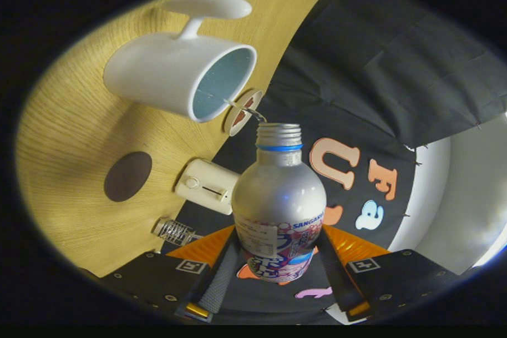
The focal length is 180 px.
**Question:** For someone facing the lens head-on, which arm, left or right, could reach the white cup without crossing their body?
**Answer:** right

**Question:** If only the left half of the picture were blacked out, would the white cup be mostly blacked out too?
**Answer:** yes

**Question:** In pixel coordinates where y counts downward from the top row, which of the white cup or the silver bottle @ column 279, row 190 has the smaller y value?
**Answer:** the white cup

